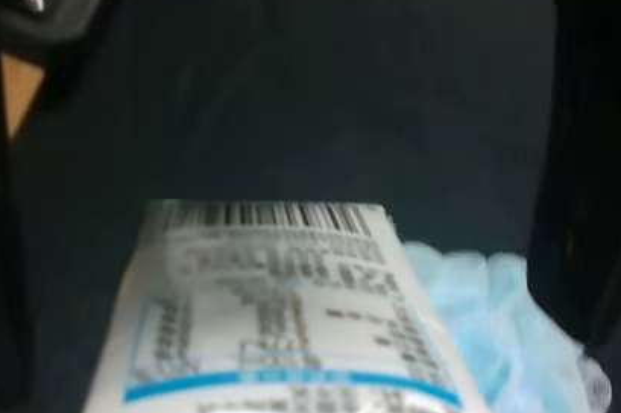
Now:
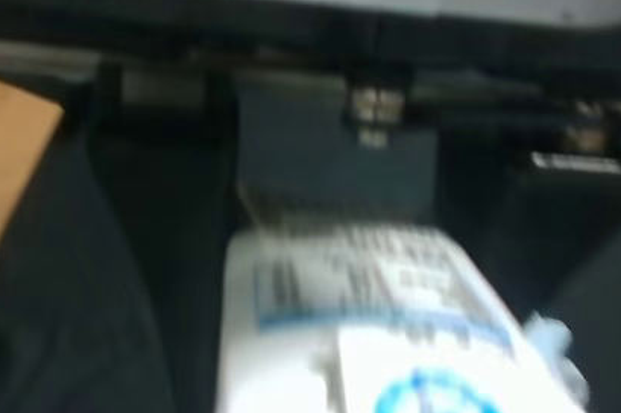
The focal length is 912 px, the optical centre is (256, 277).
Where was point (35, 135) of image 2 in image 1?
[22, 105]
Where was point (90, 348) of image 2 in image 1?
[75, 337]
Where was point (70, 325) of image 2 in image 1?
[55, 312]
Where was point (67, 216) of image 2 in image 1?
[55, 193]
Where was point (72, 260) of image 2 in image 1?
[59, 241]
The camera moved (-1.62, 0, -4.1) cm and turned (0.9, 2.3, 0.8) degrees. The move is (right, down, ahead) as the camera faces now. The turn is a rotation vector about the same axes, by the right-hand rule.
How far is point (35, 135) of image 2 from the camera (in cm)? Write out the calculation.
Match in image 1: (22, 105)
Lens distortion: small
Without the rotation = (22, 105) rotated by (-0.9, -2.3, -0.8) degrees = (-19, 122)
Shift in x = -19 - 35 = -54 px
Pixels from centre = -19 - 256 = -275 px
Depth = (focal length * move right - pixels from centre * move ahead) / shift = (912 * (-1.62) - (-275) * (-4.1)) / (-54) = (-1477.44 - 1127.5) / (-54) = -2604.94 / (-54) = 48.2 cm
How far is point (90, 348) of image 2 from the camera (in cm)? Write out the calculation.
Match in image 1: (75, 337)
Lens distortion: small
Without the rotation = (75, 337) rotated by (-0.9, -2.3, -0.8) degrees = (37, 355)
Shift in x = 37 - 90 = -53 px
Pixels from centre = 37 - 256 = -219 px
Depth = (focal length * move right - pixels from centre * move ahead) / shift = (912 * (-1.62) - (-219) * (-4.1)) / (-53) = (-1477.44 - 897.9) / (-53) = -2375.34 / (-53) = 44.8 cm
